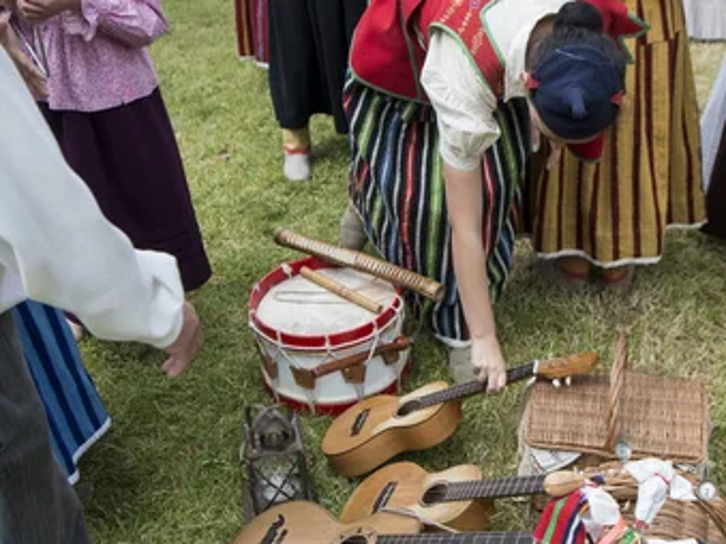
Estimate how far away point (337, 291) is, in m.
2.648
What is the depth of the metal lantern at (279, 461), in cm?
235.4
